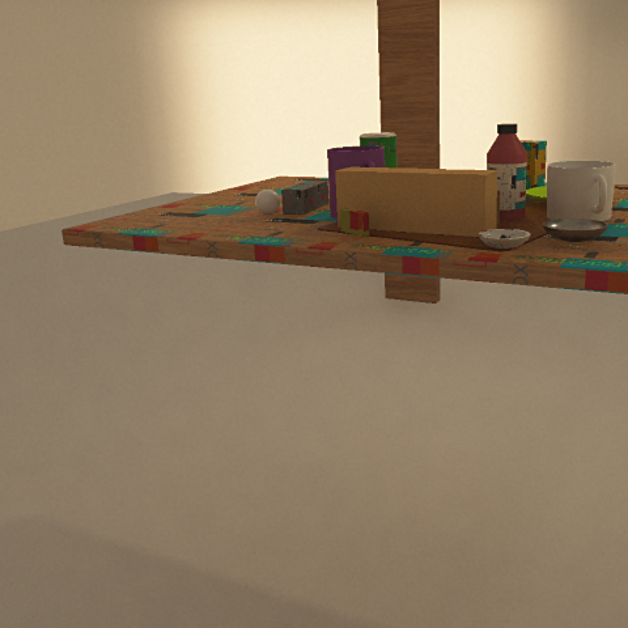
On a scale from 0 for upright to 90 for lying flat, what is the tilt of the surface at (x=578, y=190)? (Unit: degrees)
1°

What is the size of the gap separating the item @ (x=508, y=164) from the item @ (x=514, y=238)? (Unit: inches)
5.7 inches

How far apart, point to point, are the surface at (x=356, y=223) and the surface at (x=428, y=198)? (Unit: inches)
4.3 inches

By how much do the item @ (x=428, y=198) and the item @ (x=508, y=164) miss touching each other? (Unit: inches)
3.4 inches

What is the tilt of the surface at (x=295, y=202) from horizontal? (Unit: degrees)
90°

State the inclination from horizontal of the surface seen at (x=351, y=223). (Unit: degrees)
90°

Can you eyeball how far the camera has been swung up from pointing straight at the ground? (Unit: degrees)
72°

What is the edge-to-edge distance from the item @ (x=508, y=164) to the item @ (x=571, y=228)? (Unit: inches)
4.5 inches

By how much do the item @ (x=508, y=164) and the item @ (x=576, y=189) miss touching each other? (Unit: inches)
1.2 inches

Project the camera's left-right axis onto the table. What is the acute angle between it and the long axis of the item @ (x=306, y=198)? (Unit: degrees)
68°

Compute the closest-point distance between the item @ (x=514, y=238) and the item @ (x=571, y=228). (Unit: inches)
1.1 inches

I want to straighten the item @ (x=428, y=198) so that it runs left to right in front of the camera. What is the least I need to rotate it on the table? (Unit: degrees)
32°

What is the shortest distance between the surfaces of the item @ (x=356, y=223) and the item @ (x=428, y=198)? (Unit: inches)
0.6 inches

